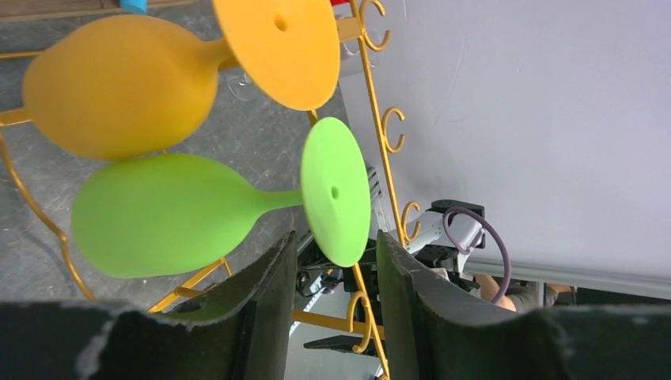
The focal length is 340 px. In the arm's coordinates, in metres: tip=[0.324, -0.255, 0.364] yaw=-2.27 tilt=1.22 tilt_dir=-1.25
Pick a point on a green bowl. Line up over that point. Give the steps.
Green bowl: at (158, 214)
Where the gripper would land: (224, 227)
Error right in the image ≈ -0.023 m
Error up in the image ≈ 0.007 m
Image right, in the arm's axes = (cos(yaw), sin(yaw)) = (cos(-2.27), sin(-2.27)) = (-0.644, -0.765)
Image up, in the arm's axes = (-sin(yaw), cos(yaw)) = (0.765, -0.644)
Move = error right * image right + error up * image up = -0.023 * (-0.644, -0.765) + 0.007 * (0.765, -0.644) = (0.020, 0.013) m
Target = tip + move = (0.324, -0.255) + (0.020, 0.013) = (0.344, -0.242) m
Distance to move = sqrt(0.020^2 + 0.013^2) = 0.024 m
Lined up already (within 0.02 m)? 0.024 >= 0.02, so no
